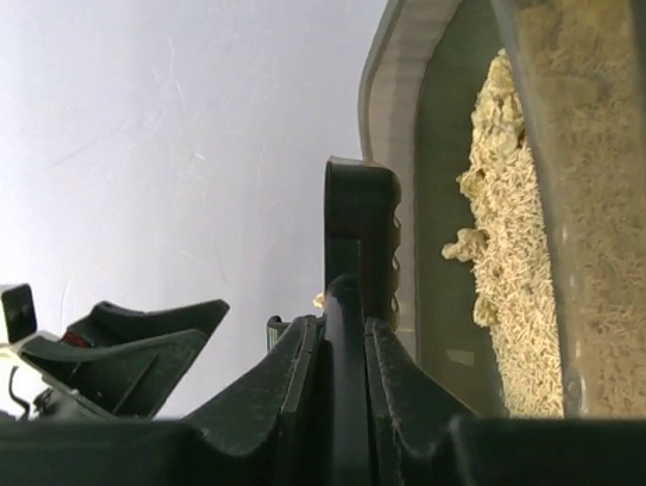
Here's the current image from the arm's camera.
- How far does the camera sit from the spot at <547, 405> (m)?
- Approximately 0.317 metres
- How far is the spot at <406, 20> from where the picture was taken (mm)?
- Approximately 333 millimetres
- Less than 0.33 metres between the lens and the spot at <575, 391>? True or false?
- True
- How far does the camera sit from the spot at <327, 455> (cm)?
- Approximately 9.1 centimetres
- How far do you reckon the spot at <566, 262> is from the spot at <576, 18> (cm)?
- Approximately 8.5 centimetres
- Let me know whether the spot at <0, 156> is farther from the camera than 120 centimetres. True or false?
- False
